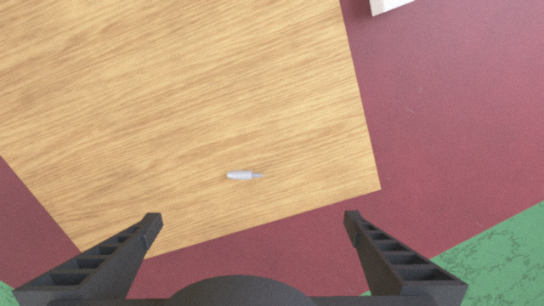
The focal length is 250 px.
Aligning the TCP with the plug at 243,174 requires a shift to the left.
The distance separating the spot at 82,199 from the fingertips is 23.9 cm.
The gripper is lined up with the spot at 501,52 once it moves 21.3 cm right and 8.6 cm up.
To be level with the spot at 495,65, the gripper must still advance 11.6 cm.
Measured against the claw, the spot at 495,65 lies right.
